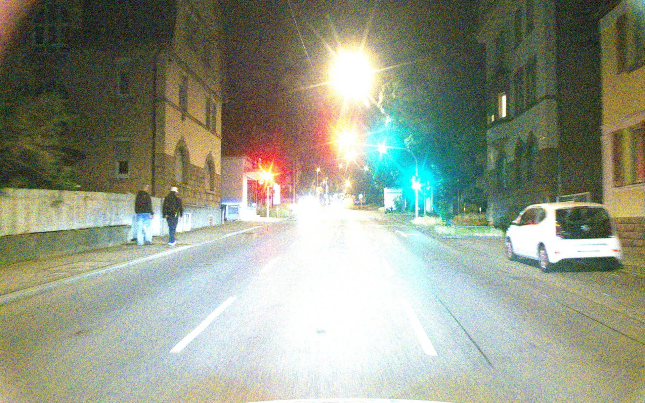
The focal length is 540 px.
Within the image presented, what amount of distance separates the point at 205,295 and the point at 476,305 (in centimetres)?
430

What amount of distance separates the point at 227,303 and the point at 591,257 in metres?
7.91

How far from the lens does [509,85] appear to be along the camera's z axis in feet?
87.3

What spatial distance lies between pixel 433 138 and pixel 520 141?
4830mm

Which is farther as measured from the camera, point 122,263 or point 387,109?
point 387,109

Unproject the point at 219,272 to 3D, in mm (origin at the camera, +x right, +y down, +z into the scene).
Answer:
(-2317, 1518, 11570)

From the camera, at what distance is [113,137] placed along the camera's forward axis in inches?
837

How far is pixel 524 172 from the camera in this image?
24787 millimetres

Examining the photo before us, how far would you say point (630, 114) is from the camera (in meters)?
15.2

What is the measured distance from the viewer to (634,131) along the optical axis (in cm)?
1530

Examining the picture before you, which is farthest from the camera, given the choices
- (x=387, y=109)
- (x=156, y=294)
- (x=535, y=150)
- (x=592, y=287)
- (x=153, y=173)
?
(x=387, y=109)

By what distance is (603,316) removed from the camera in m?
7.55

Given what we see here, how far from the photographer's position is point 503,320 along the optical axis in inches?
282

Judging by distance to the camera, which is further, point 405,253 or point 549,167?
point 549,167

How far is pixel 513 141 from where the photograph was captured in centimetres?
2594

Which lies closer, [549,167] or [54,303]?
[54,303]

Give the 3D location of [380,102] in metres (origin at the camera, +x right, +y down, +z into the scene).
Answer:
(2.75, -4.78, 28.33)

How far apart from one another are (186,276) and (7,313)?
3.77 meters

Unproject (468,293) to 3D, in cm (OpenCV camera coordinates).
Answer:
(243, 156, 935)

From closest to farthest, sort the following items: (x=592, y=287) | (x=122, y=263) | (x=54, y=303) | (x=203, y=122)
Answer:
(x=54, y=303) < (x=592, y=287) < (x=122, y=263) < (x=203, y=122)

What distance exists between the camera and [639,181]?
15.0 metres

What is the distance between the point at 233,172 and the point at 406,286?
28441 mm

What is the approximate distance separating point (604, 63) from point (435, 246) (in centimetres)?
764
